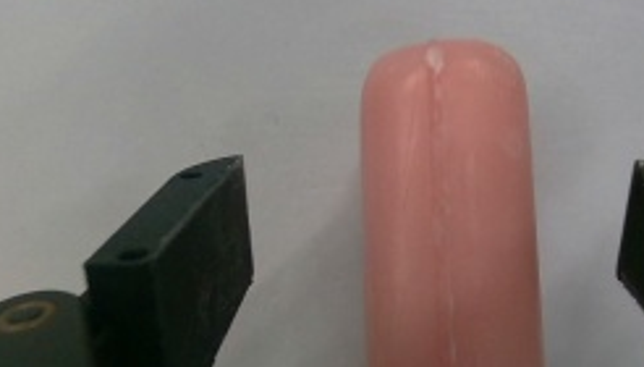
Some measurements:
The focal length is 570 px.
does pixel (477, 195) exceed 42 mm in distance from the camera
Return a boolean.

True

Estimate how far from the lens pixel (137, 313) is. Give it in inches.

3.0 in

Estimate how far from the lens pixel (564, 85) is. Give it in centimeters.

14.4 cm

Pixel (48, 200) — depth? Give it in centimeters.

15.4 cm

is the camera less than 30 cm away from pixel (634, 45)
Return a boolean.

True

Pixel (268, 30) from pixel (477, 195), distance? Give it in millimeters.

88 mm

